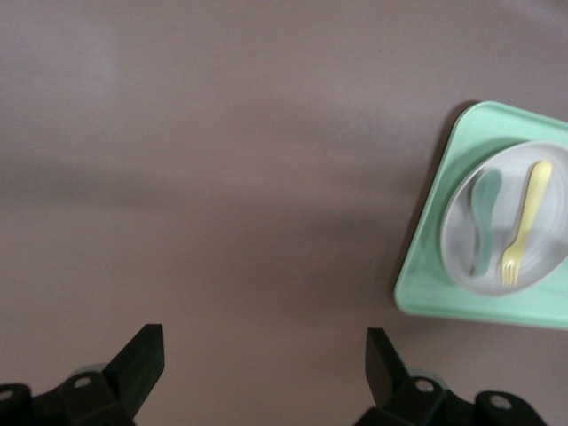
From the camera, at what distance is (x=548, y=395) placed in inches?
21.94

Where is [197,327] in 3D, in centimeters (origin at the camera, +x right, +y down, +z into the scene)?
(-10.4, 12.9, 40.1)

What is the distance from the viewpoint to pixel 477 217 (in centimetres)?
41.2

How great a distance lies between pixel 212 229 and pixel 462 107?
30.3 centimetres

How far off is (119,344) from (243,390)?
6.49 inches

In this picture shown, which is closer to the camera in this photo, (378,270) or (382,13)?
(382,13)

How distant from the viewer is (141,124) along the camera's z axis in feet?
1.052

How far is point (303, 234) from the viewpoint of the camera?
1.272 ft

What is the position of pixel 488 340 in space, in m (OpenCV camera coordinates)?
(0.293, 0.179, 0.495)

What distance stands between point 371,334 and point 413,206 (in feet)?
0.950

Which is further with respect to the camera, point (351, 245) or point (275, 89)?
point (351, 245)

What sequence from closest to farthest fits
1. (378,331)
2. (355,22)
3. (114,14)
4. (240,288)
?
(378,331)
(114,14)
(355,22)
(240,288)

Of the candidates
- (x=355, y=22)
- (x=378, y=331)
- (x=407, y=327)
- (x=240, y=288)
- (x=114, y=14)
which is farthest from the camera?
(x=407, y=327)

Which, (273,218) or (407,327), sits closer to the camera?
(273,218)

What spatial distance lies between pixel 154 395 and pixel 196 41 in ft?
1.322

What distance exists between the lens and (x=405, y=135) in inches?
14.64

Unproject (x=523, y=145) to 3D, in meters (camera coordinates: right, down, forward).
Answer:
(0.262, -0.078, 0.377)

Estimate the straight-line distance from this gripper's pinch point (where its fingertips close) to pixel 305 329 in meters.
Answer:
0.279

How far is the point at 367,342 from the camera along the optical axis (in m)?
0.145

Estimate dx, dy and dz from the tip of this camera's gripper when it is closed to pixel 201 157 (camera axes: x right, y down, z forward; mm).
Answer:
(-75, -121, 176)

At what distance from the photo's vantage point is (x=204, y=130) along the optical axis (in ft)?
1.092

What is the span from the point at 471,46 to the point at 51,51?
398mm

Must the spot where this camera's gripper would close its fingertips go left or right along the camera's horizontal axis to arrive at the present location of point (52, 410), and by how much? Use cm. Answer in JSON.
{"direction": "left", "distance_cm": 5.7}

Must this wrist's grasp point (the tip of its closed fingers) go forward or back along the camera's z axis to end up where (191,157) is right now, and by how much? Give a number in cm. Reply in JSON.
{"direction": "forward", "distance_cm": 17.4}

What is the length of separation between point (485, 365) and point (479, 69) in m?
0.417

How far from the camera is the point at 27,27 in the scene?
0.923 feet

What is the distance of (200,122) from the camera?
0.330 m
